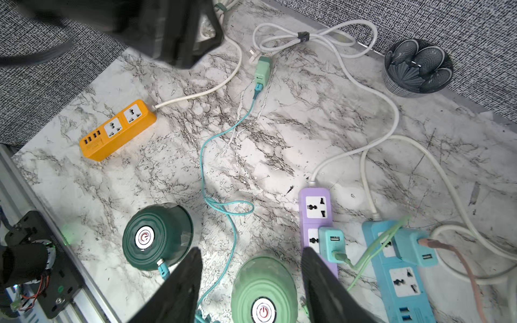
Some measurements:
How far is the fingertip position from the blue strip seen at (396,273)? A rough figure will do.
The blue strip seen at (396,273) is 31 centimeters away.
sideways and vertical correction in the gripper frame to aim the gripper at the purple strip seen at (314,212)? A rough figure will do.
To line the gripper up with the purple strip seen at (314,212) in its own frame, it should move 11 centimeters to the right and 13 centimeters down.
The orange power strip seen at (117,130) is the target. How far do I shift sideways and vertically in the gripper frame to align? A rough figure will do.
To line the gripper up with the orange power strip seen at (117,130) in its own frame, it should move 30 centimeters to the left and 4 centimeters down.
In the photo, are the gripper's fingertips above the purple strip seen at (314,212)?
No.
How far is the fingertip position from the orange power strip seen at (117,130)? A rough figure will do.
The orange power strip seen at (117,130) is 43 centimeters away.
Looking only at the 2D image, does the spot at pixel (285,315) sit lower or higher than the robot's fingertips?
In the 2D image, the spot at pixel (285,315) appears lower than the robot's fingertips.
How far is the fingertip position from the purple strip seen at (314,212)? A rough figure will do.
The purple strip seen at (314,212) is 24 centimeters away.
